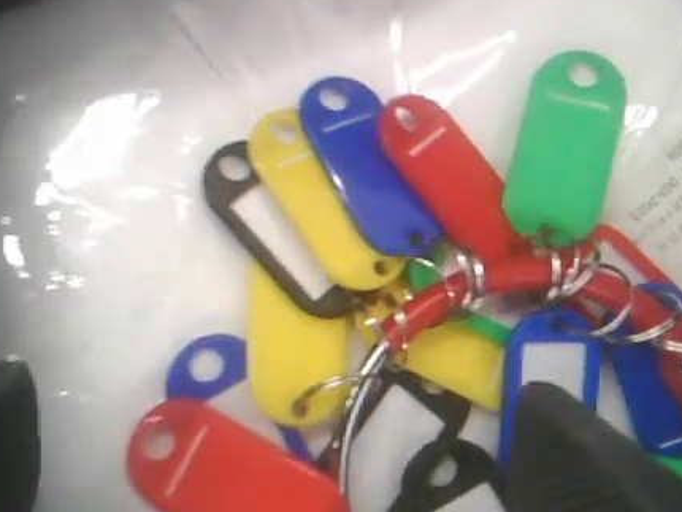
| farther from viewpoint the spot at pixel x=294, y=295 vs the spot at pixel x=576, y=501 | the spot at pixel x=294, y=295 |
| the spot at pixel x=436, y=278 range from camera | 17.8cm |
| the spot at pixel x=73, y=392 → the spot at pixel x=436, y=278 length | 8.6cm |
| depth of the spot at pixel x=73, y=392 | 17.5cm |
